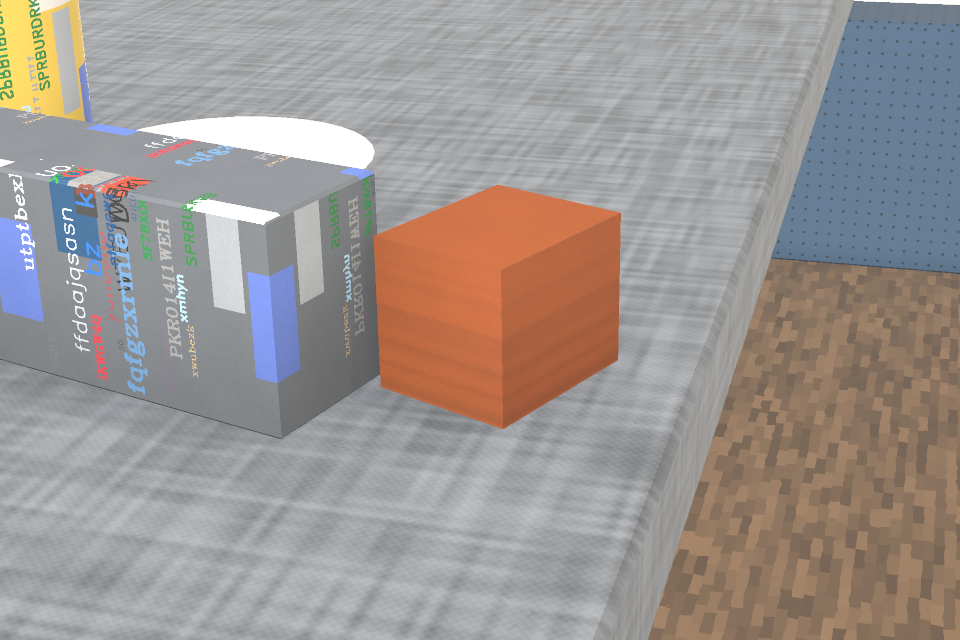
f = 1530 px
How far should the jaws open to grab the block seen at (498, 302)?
2.1in
